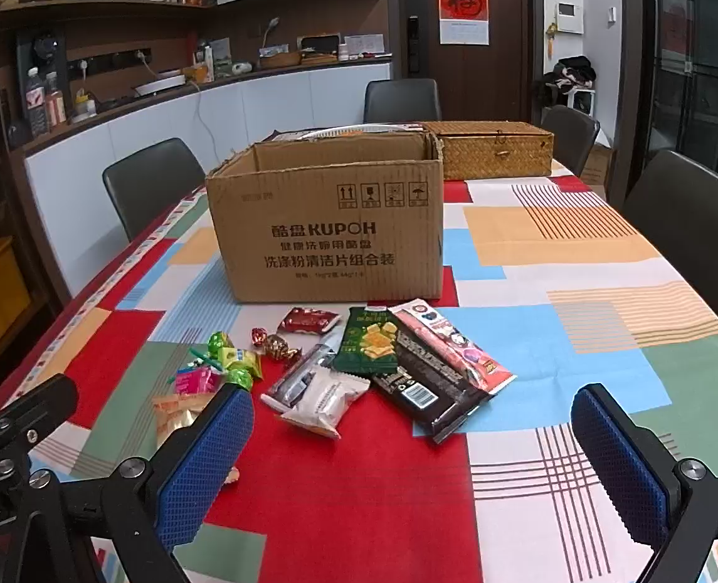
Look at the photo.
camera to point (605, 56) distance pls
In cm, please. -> Somewhere near 154.7 cm.
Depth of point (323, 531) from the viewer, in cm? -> Looks like 21.3 cm.
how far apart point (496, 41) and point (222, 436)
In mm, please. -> About 2747 mm apart.
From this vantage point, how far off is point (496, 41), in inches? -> It's roughly 80.9 in from the lens.
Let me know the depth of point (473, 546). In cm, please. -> Looks like 19.0 cm.
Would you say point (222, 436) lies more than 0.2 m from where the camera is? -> nope
